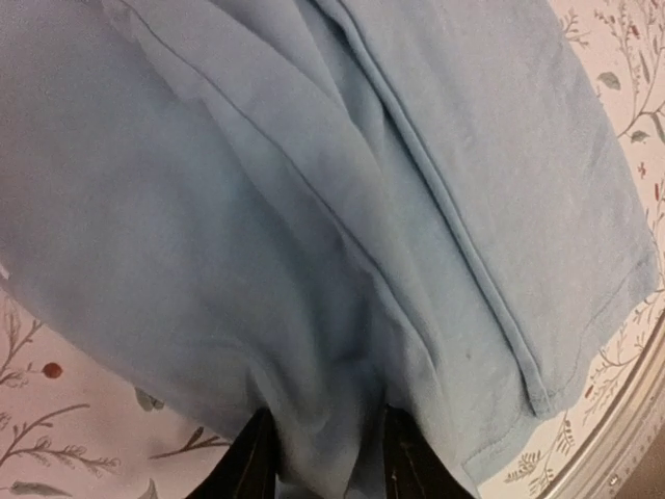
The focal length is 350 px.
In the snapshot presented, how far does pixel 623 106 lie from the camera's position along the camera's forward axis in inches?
5.47

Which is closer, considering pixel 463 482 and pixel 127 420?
pixel 127 420

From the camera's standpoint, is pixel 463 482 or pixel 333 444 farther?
pixel 463 482

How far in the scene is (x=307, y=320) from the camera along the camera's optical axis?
0.319 feet

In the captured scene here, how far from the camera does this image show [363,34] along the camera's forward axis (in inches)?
3.91

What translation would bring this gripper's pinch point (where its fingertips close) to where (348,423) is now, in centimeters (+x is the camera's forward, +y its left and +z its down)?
(0.1, -0.5, 0.1)

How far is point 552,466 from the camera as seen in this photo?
149 mm

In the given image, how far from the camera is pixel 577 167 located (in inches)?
5.10

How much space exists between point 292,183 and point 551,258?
113 mm

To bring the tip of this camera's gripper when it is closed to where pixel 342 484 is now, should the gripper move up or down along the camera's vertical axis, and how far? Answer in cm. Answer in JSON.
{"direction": "down", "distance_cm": 2.0}

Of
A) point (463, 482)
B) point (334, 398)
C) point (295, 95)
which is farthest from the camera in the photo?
point (463, 482)

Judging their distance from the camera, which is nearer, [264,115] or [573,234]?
[264,115]

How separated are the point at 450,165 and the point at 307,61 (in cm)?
6.1

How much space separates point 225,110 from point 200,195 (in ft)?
0.088

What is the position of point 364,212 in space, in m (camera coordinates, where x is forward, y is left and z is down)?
(0.079, -0.008, -0.007)

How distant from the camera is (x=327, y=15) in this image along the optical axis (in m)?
0.097

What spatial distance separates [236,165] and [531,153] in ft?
0.361

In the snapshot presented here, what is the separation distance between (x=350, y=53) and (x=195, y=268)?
80 mm

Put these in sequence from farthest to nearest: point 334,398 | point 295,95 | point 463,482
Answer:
1. point 463,482
2. point 334,398
3. point 295,95

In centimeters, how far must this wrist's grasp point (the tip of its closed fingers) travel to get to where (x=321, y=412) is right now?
0.4

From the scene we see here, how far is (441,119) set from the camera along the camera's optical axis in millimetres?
110

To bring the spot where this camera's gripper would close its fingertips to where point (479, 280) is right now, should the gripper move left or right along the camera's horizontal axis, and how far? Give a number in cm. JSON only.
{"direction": "right", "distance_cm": 5.4}

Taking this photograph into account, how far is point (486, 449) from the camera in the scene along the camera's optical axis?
0.131m

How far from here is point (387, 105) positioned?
104 mm

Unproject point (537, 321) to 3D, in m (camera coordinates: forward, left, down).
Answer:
(0.130, -0.088, 0.033)

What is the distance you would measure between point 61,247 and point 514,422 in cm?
19.0

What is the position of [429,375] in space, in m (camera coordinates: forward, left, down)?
(0.081, -0.025, 0.032)
